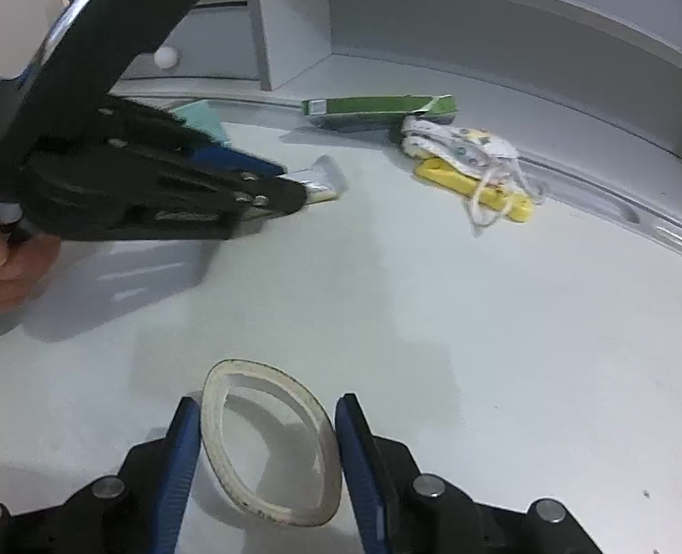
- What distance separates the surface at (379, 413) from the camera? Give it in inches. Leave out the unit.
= 5.8
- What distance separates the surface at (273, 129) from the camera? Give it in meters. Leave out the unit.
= 0.302
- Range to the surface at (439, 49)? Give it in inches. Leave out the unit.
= 15.8
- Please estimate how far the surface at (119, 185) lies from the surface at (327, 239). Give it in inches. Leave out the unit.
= 4.6
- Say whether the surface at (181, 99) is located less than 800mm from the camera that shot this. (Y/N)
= Y
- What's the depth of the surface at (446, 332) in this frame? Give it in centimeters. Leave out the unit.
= 17.4
